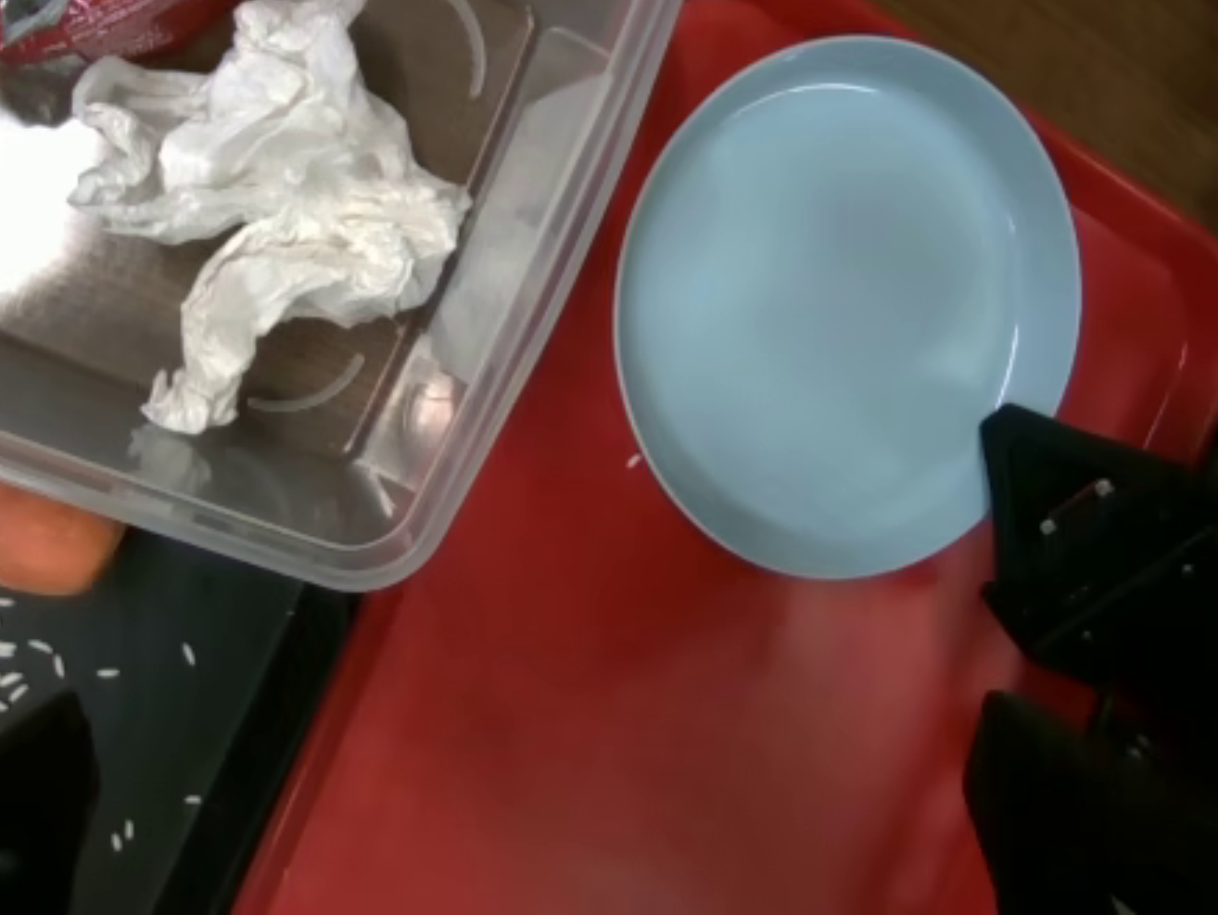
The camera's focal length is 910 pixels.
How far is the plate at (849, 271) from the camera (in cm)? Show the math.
Real span ≈ 18.6 cm
Edges: (696, 524), (989, 85)
Span in pixels = √((989 − 696)² + (524 − 85)²) = 528 px
Depth = focal length × real span / span in pixels = 910 × 18.6 / 528 = 32.1 cm
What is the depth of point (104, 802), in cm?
27.8
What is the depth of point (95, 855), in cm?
27.9
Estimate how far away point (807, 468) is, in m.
0.332
